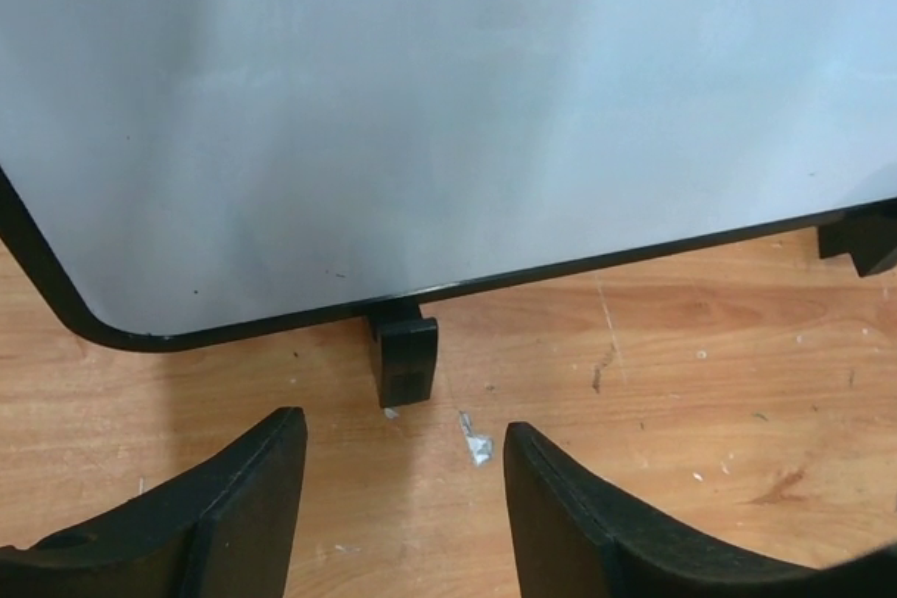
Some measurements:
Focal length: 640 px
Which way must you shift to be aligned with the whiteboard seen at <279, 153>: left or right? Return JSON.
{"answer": "left"}
